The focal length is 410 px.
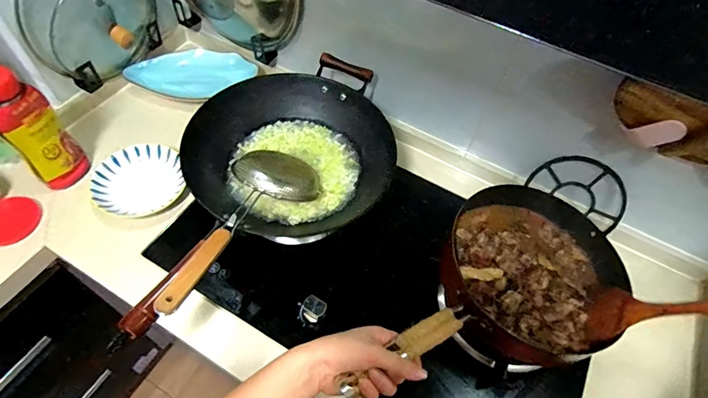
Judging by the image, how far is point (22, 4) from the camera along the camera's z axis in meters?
0.735

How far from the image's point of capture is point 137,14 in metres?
0.924

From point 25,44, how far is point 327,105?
58.6 centimetres

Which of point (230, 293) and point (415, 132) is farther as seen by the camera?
point (415, 132)

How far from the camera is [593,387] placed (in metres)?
0.647

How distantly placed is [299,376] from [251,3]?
0.787m

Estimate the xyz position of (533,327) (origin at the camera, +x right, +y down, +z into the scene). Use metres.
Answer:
(0.260, 0.188, 0.598)

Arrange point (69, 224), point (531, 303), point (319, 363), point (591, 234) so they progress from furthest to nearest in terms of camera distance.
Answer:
1. point (69, 224)
2. point (591, 234)
3. point (531, 303)
4. point (319, 363)

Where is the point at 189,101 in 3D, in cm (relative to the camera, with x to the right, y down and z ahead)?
(-39.0, -23.1, 97.3)

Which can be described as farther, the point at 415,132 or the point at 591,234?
the point at 415,132

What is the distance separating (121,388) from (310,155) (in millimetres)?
996

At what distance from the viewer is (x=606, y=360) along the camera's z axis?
25.77 inches

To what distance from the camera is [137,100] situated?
3.082 feet

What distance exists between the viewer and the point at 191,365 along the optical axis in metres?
1.418

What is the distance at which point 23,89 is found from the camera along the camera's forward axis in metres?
0.688

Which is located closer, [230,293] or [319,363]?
[319,363]

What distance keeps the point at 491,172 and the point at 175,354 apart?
1202 mm

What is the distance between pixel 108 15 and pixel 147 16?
0.122 meters

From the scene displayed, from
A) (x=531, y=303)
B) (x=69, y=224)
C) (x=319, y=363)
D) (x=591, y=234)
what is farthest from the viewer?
(x=69, y=224)

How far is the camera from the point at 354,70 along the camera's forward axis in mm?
819

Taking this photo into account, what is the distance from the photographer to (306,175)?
738 mm

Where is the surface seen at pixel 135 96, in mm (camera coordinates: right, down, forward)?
(-502, -236, 944)

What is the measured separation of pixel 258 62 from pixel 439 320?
2.404 ft
